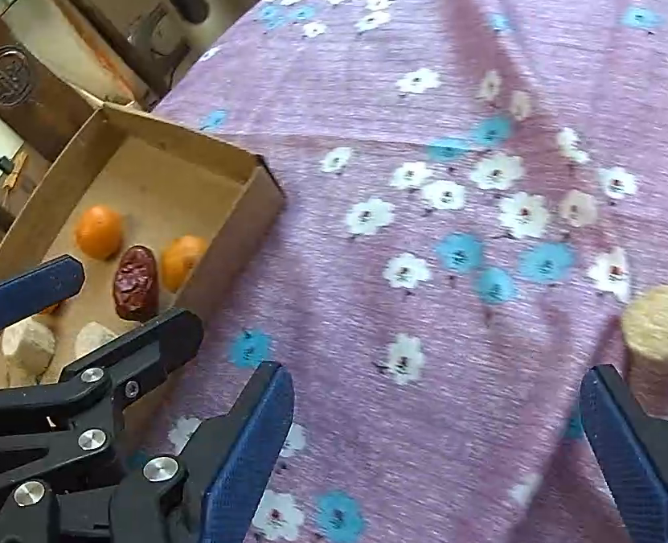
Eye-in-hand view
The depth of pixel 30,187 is 1522 millimeters.
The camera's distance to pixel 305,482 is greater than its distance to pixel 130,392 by 68 millimeters.
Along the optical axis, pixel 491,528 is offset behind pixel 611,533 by 26 millimeters.
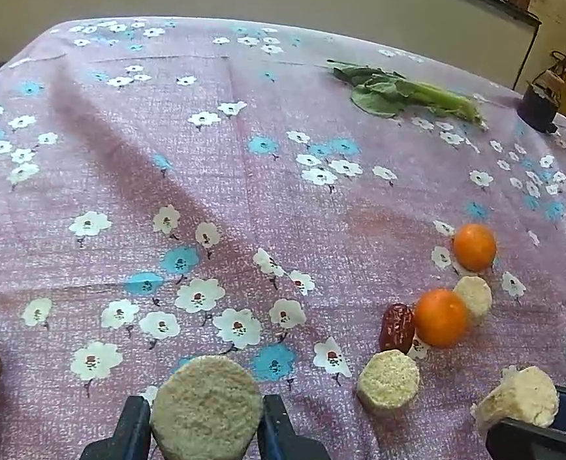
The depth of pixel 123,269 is 224 millimeters.
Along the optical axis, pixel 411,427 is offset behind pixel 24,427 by 40 millimeters.
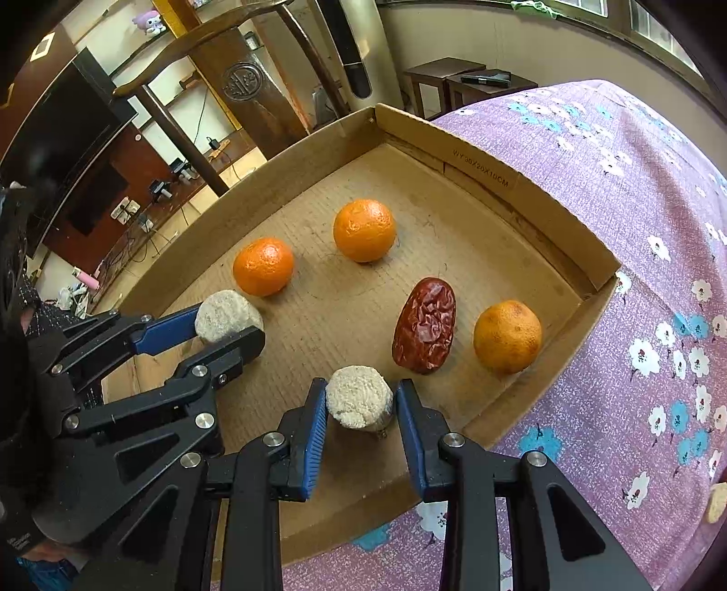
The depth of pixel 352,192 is 188 millimeters.
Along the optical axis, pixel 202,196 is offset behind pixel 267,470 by 1195 millimeters.
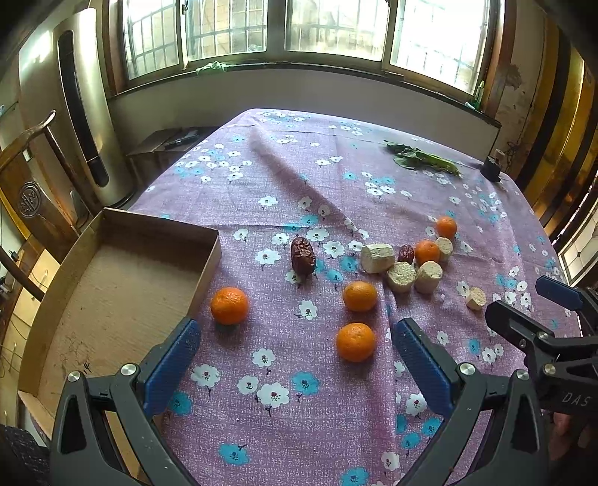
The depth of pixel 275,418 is 154 millimeters.
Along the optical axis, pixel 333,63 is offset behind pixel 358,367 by 755 millimeters.
